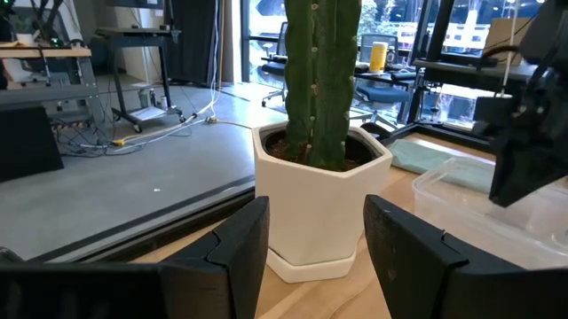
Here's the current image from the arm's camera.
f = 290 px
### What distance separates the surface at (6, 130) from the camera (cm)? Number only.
179.6

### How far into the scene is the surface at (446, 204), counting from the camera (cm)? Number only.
34.6

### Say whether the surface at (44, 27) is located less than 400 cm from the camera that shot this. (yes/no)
Yes.

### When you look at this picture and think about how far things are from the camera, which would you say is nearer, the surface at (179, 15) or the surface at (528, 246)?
surface at (528, 246)

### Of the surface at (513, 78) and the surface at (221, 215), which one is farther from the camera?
surface at (513, 78)

